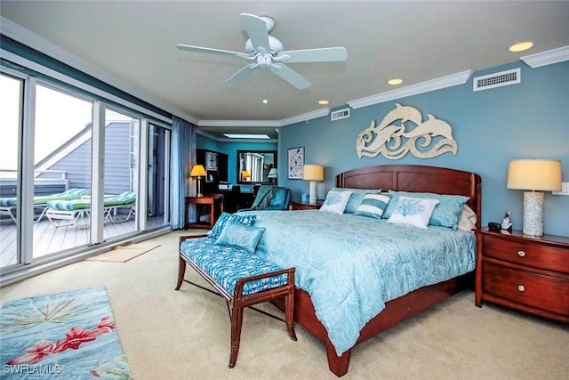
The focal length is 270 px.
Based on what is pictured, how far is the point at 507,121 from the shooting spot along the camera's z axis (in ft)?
9.75

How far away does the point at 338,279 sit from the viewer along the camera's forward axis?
170 cm

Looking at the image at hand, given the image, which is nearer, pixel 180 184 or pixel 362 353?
pixel 362 353

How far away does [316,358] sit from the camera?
1.78m

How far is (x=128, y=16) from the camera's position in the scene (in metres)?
2.28

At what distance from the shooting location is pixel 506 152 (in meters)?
2.98

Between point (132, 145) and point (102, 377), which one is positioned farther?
point (132, 145)

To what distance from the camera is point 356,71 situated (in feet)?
10.9

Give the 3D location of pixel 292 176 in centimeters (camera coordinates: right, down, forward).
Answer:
(19, -30, 604)

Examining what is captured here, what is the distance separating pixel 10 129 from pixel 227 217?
99.8 inches

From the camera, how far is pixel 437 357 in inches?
71.6

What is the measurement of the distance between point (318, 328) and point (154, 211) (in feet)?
18.4

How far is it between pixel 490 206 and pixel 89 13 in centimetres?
442

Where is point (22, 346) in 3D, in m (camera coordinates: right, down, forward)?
(-1.74, 1.04, 1.79)

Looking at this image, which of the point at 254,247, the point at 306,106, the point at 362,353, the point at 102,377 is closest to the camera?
the point at 102,377

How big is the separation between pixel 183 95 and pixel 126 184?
7.72 ft

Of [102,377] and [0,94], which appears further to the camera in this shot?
[0,94]

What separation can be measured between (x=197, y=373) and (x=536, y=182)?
3.09m

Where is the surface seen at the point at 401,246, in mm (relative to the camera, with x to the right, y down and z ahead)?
(892, 434, 2047)

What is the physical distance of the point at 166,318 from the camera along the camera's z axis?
2258 millimetres

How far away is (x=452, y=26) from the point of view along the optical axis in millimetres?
2285

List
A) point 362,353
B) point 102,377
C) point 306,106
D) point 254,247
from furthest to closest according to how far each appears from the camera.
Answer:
point 306,106
point 254,247
point 362,353
point 102,377

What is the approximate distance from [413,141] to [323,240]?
2.54 m
